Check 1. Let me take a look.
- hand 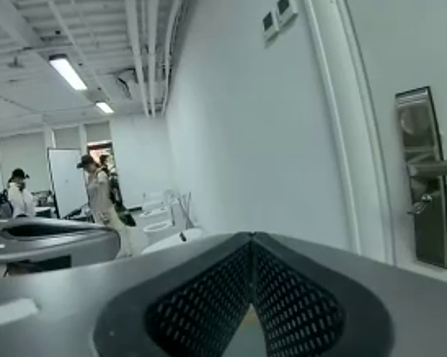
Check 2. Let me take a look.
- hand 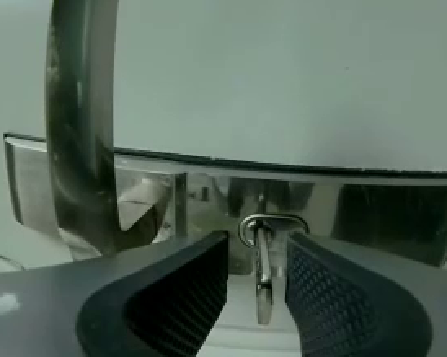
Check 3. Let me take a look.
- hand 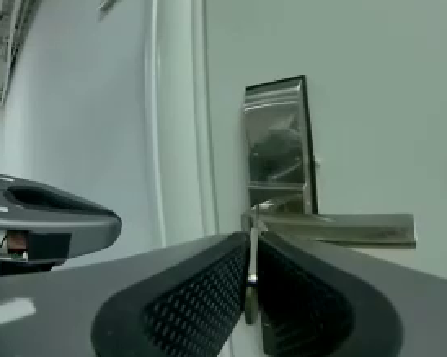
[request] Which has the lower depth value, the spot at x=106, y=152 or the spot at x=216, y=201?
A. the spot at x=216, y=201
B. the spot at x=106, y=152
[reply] A
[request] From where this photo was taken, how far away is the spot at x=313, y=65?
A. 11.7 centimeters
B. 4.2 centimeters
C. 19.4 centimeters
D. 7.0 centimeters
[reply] C
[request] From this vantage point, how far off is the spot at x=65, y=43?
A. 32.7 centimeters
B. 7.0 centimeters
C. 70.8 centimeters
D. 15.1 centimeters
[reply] C
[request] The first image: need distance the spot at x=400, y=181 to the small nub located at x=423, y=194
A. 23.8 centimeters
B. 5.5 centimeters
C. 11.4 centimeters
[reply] B
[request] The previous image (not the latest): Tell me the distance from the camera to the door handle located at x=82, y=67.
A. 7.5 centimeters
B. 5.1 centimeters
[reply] A
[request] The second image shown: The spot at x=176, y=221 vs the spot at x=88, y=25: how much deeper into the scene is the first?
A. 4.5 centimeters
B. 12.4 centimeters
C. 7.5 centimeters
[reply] C
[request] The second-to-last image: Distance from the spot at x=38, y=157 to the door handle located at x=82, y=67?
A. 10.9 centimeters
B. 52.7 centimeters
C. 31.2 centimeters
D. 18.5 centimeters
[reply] A
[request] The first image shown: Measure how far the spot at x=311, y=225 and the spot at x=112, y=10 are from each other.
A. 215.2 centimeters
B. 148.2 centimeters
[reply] A
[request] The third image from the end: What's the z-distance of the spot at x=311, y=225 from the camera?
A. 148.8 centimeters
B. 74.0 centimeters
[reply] B
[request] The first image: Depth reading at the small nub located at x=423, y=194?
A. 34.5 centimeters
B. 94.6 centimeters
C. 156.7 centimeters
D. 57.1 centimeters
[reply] A
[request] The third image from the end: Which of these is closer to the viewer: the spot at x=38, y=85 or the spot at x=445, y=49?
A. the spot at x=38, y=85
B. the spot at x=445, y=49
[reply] B
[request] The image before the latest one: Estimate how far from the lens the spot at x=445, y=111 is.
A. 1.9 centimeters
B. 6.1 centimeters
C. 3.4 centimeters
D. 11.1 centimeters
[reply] D
